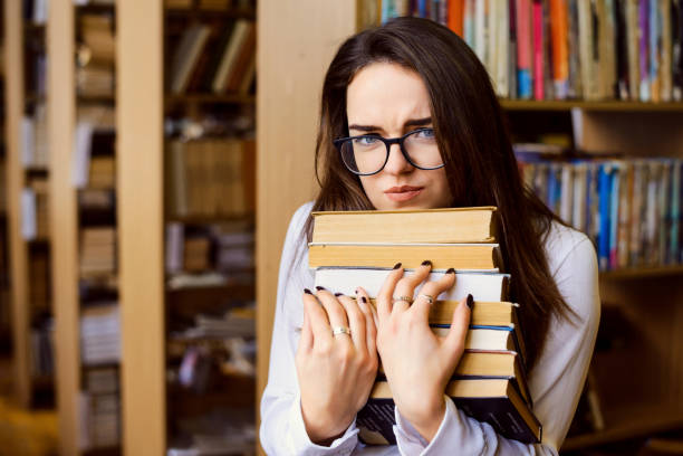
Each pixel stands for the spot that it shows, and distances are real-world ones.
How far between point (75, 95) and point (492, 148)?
242 cm

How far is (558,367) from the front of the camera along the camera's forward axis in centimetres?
113

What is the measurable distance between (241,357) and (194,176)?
750 millimetres

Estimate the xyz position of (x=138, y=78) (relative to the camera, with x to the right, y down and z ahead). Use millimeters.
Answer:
(-601, -442, 2162)

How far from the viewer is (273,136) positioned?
5.64 feet

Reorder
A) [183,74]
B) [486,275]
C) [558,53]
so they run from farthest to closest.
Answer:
1. [183,74]
2. [558,53]
3. [486,275]

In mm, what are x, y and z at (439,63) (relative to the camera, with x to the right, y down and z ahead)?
(149, -252, 1113)

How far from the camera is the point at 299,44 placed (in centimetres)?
164

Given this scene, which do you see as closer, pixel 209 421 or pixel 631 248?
pixel 631 248

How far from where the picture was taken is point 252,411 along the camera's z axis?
9.47 ft

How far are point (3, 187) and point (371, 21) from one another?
4535mm

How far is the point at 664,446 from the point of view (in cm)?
221

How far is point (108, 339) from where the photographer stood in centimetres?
332

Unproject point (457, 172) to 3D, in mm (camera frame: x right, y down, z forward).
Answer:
(182, -87, 1146)

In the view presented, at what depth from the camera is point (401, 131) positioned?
3.65 ft

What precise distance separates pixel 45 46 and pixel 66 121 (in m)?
1.51

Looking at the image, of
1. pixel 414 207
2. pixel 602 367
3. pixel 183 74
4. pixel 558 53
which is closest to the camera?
pixel 414 207

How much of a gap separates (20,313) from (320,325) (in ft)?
12.2

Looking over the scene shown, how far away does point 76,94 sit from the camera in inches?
126

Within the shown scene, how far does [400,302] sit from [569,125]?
231cm

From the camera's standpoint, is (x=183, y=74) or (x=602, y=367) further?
(x=183, y=74)

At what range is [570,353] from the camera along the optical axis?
3.71 feet

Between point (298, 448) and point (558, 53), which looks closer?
point (298, 448)
